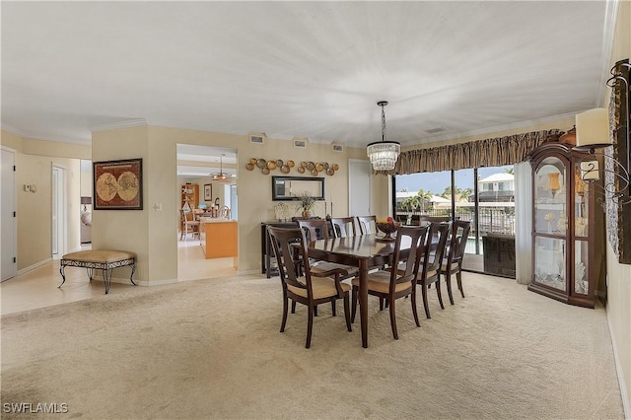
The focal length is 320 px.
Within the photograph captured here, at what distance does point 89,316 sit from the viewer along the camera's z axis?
3.44 m

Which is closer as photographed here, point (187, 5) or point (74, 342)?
point (187, 5)

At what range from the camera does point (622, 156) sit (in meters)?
1.56

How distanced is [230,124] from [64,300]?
3.21 meters

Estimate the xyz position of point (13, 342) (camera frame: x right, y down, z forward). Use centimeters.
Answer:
(-264, 116, 281)

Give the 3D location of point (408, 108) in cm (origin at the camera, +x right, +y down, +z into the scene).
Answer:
(122, -133, 423)

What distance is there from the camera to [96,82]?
3.25m

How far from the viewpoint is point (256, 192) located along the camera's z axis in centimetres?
563

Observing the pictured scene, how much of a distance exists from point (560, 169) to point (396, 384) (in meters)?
3.55

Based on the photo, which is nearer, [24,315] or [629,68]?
[629,68]

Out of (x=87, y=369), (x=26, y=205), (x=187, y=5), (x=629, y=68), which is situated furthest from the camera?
(x=26, y=205)

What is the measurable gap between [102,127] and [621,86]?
590 centimetres

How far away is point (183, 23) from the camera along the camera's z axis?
7.22ft

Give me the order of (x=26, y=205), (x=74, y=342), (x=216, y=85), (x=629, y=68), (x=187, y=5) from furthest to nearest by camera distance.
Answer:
(x=26, y=205)
(x=216, y=85)
(x=74, y=342)
(x=187, y=5)
(x=629, y=68)

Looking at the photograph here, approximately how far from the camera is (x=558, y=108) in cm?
423

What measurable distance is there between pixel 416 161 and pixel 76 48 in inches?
207

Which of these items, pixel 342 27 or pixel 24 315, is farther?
pixel 24 315

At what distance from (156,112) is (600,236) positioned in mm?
5973

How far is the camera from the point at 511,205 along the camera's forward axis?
17.1 feet

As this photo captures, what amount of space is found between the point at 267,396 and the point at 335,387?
1.45 feet

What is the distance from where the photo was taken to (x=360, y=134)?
5.79 m

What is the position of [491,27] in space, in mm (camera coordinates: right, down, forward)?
(1251, -1300, 2287)

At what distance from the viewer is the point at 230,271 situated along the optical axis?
5730 millimetres
